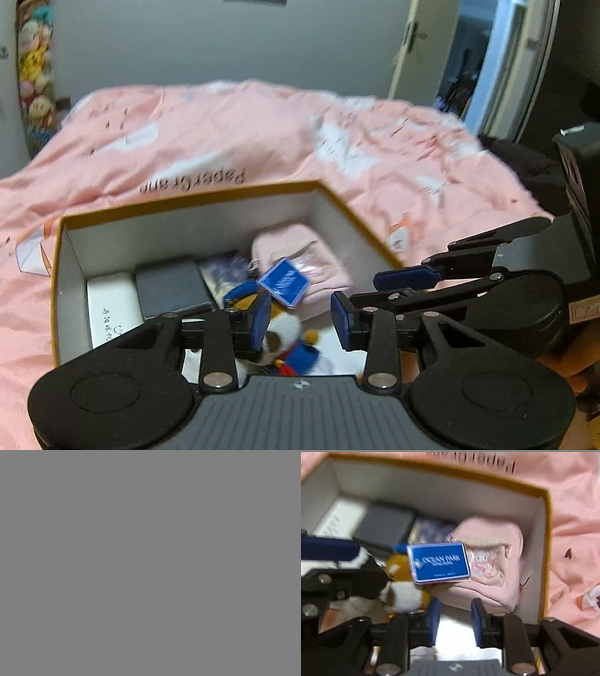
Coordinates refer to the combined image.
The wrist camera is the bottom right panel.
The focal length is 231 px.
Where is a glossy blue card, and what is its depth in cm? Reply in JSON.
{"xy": [440, 562], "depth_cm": 22.5}
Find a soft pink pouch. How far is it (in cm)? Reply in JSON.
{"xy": [488, 563], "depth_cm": 24.8}
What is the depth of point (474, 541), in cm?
25.9
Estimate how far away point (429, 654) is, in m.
0.221
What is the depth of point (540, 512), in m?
0.247
